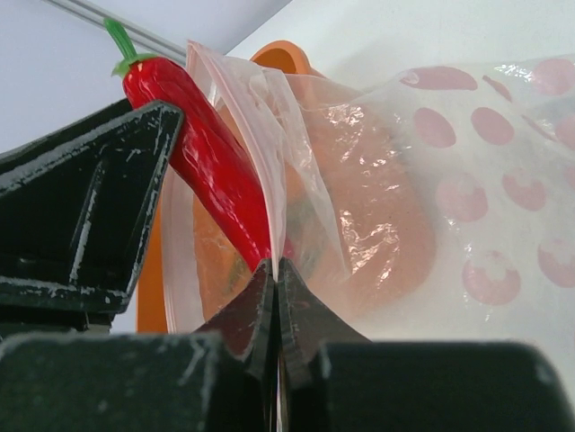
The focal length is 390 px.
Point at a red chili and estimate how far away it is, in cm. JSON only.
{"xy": [211, 162], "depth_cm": 15.9}
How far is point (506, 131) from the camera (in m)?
0.329
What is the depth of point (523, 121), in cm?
32.5
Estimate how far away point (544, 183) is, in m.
0.300
